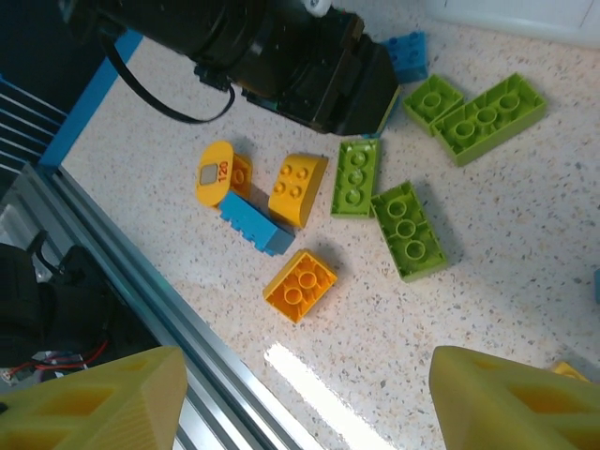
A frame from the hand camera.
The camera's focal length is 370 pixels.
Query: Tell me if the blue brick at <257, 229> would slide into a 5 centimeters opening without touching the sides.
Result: Yep.
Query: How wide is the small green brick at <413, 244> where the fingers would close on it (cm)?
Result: 3.1 centimeters.
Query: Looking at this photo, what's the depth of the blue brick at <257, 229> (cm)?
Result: 29.3 centimeters.
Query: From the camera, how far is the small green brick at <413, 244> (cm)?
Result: 24.7 centimeters.
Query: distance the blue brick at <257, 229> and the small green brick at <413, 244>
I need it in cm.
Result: 12.0 centimeters.
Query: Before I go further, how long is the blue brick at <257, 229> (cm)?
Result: 6.8 centimeters.
